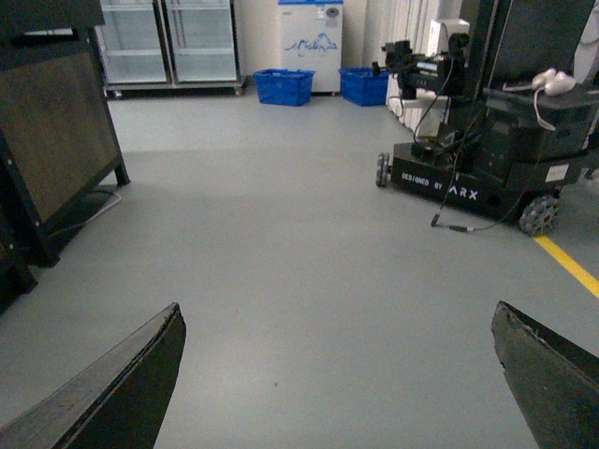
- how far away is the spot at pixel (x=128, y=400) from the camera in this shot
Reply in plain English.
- Around 7.3cm.
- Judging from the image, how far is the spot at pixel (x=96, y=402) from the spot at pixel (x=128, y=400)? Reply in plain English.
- Best guess: 0.9cm.
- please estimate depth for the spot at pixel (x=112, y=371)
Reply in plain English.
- Around 7.3cm.
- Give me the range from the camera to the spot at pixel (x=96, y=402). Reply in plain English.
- The spot at pixel (x=96, y=402) sits about 6.6cm away.
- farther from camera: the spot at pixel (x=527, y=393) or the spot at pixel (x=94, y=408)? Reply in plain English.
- The spot at pixel (x=527, y=393), it's more distant.
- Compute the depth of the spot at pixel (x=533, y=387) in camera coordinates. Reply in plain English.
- Depth: 8.3cm.
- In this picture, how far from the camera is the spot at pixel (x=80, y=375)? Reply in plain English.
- Roughly 7.0cm.
